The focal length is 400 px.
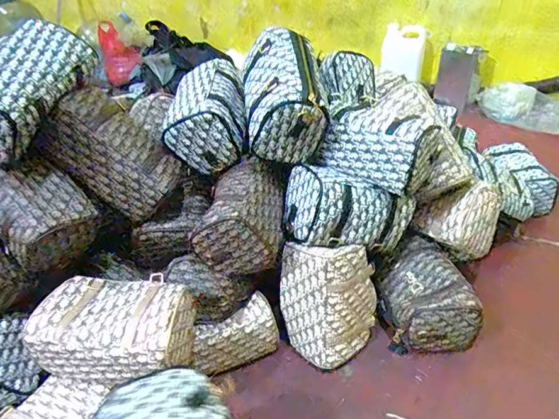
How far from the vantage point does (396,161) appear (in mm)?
679

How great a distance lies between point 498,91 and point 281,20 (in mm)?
1403

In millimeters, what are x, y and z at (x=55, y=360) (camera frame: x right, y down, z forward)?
(-347, 234, 624)

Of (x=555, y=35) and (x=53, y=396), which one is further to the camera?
(x=555, y=35)

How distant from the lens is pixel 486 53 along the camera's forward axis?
1967mm

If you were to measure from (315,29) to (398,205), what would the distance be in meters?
2.040

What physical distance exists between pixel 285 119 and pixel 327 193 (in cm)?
14.2

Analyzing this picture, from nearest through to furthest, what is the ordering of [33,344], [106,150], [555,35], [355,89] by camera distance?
[33,344], [106,150], [355,89], [555,35]

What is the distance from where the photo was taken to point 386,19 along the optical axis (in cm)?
223.2

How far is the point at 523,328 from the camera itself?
0.863 m

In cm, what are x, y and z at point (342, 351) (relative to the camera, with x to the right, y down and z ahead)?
(12.0, 26.8, 76.1)

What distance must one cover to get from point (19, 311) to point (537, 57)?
7.485ft

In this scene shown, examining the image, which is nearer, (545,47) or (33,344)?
(33,344)

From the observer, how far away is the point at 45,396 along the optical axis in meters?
0.646

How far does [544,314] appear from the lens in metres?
0.894

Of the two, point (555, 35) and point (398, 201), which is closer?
point (398, 201)

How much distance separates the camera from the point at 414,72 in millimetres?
2146

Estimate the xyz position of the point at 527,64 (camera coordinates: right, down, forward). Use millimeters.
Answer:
(1210, -707, 1960)

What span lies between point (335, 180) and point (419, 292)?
0.312 metres

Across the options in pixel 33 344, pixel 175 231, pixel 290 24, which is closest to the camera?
pixel 33 344

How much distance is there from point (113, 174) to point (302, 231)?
352 mm

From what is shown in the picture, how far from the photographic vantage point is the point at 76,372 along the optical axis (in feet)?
2.082

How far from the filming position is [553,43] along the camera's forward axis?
1.879 m
